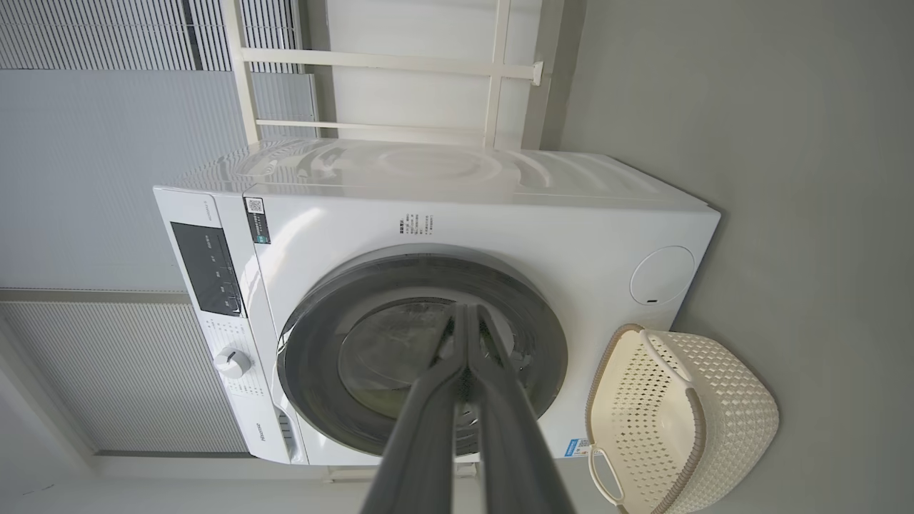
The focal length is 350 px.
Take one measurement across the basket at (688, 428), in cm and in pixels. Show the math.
Real span ≈ 28.4 cm
Opposite edges: (586, 411), (769, 442)
Span in the image = √((769 − 586)² + (442 − 411)²) = 186 px
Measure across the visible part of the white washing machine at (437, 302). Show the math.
Real span ≈ 75.1 cm
Opposite edges: (193, 302), (680, 302)
Span in the image = 680 − 193 = 487 px
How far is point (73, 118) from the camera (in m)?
1.076
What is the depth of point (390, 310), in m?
0.518
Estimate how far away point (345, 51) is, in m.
1.085
